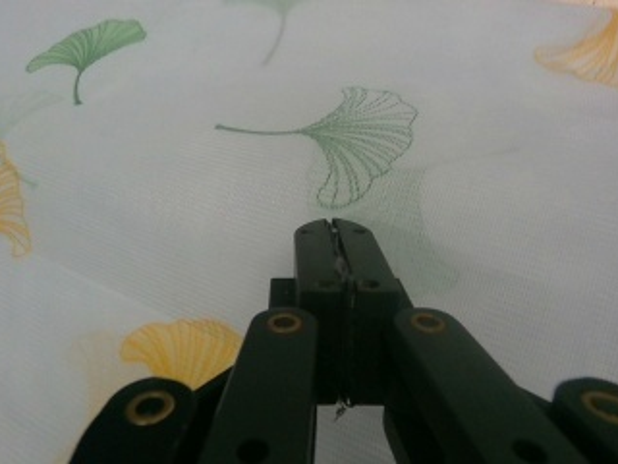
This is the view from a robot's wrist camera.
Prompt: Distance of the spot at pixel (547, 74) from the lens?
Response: Maybe 16.7 centimetres.

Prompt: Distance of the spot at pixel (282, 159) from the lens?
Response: Maybe 16.6 centimetres.

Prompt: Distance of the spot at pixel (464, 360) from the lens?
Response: Maybe 6.2 centimetres.

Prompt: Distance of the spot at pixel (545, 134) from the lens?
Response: Maybe 15.6 centimetres.

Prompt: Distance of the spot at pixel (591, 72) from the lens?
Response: Maybe 16.5 centimetres.

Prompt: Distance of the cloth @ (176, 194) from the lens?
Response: Maybe 16.5 centimetres.

